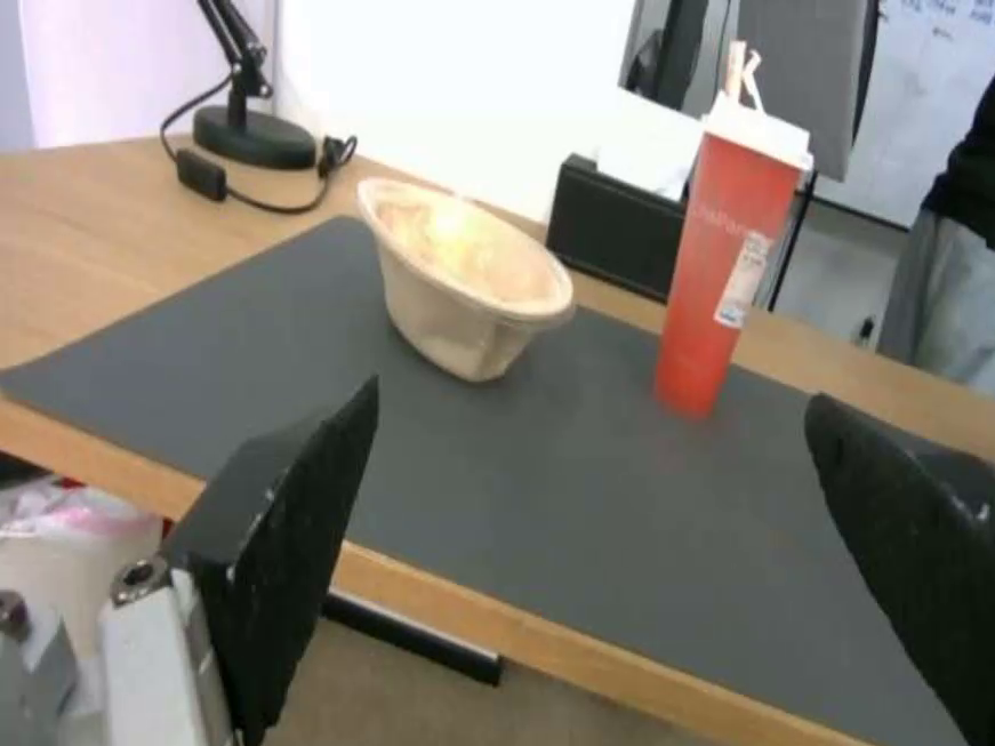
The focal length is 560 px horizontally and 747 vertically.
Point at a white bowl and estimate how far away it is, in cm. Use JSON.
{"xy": [443, 301], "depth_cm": 37.0}
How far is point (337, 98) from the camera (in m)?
0.88
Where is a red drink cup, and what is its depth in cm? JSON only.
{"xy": [752, 161], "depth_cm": 40.1}
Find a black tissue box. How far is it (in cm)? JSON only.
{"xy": [615, 230], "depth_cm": 69.9}
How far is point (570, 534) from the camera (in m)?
0.31
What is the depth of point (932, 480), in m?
0.09
